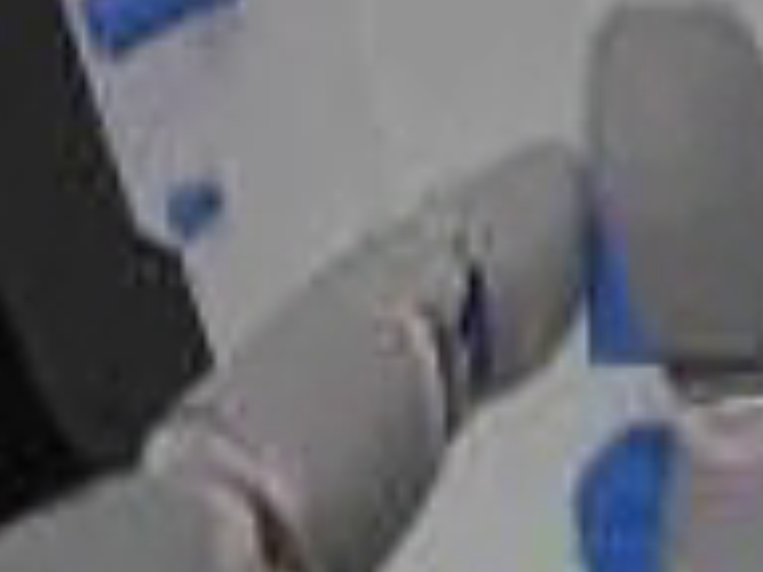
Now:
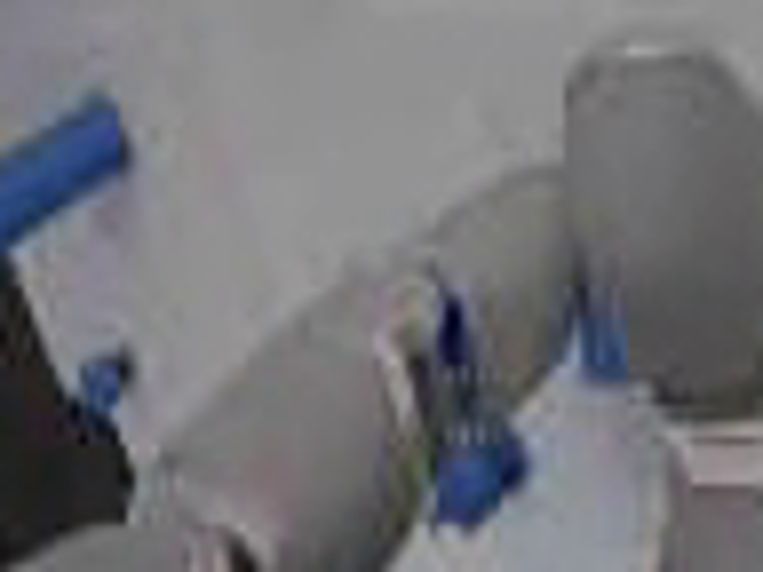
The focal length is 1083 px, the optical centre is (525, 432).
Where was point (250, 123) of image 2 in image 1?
out of view
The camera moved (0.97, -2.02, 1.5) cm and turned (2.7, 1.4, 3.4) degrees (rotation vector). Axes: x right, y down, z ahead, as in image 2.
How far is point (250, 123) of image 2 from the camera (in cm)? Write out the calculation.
Match in image 1: out of view, so can't triangulate
Estimated depth ≈ 21.0 cm
